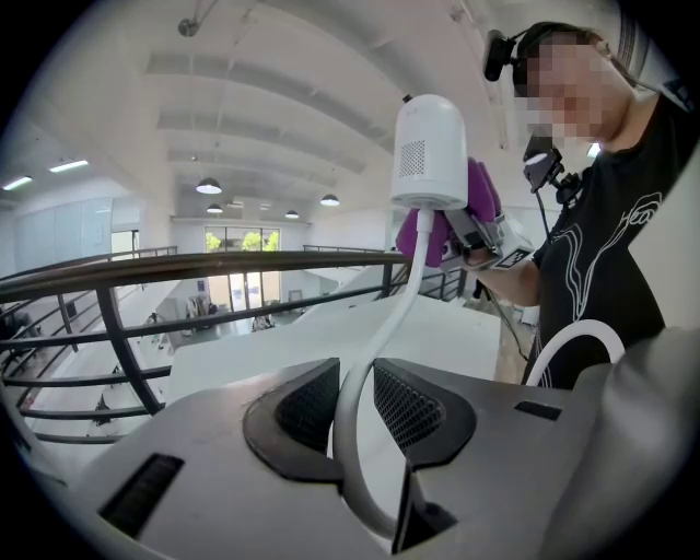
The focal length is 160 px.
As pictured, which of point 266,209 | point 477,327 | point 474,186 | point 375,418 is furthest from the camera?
point 266,209

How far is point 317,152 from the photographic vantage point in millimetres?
3860

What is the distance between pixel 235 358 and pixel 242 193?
692.0cm

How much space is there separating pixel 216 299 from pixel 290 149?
21.667 feet

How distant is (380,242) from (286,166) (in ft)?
12.765

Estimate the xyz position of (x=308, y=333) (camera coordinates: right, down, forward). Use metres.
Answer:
(-0.162, 0.192, 0.554)

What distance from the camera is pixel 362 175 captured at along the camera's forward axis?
5211 millimetres

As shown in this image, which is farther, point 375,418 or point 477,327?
point 477,327

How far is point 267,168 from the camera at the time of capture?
4.166m

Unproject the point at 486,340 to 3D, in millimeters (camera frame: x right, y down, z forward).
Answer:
(503, 239, 516)

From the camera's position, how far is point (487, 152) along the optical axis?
254.3cm

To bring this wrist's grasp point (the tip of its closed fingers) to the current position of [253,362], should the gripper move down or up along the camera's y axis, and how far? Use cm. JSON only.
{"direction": "down", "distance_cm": 16.8}

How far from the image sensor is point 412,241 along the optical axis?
230 mm

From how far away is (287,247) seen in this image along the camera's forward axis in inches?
276.18

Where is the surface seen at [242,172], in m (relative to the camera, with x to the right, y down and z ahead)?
(-3.595, -3.398, 4.136)

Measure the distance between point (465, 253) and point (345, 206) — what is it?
641.5cm

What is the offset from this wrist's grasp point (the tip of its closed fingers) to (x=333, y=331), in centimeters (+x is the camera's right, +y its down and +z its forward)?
(-8.7, 14.0, 46.8)

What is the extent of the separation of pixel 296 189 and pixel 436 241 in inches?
278.26

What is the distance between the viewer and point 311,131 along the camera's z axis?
3.086m

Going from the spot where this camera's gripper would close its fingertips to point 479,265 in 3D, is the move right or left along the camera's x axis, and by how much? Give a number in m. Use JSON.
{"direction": "right", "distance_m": 0.199}

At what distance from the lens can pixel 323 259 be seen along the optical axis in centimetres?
75.5

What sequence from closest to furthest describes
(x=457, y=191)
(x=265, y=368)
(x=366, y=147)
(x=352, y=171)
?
(x=457, y=191), (x=265, y=368), (x=366, y=147), (x=352, y=171)

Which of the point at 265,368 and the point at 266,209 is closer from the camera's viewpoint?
the point at 265,368

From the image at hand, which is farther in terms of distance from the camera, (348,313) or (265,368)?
(348,313)

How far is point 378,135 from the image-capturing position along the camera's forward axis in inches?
124.84

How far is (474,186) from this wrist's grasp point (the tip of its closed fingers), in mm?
211

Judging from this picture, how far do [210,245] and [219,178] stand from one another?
2630 millimetres
